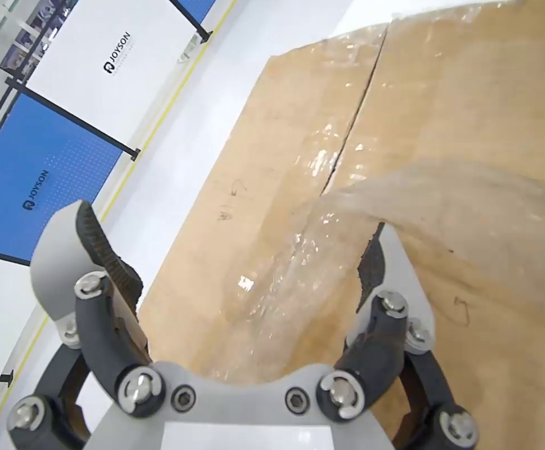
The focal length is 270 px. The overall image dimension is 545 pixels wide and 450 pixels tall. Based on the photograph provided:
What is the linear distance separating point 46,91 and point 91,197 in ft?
3.281

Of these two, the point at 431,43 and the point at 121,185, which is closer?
the point at 431,43

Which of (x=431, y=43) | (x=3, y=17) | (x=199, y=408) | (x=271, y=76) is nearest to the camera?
(x=199, y=408)

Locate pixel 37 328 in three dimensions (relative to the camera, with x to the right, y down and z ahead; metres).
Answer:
(-2.477, 1.109, 2.514)

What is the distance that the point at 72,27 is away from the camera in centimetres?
184.3

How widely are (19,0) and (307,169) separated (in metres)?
11.450

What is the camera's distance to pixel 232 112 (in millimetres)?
1871

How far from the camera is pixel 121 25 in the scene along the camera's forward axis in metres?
2.066

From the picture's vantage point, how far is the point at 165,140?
232.4 centimetres

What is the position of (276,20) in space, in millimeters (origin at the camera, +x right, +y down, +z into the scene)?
(45, -1597, 2009)

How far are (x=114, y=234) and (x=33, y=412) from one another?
255.0 centimetres

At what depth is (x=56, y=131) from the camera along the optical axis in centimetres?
204.4

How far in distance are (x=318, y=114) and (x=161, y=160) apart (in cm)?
231.2

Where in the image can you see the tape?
(427,185)

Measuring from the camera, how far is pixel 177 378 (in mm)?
64

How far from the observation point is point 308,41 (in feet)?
5.491

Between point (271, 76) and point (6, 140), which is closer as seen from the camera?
point (271, 76)

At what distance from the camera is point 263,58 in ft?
6.275
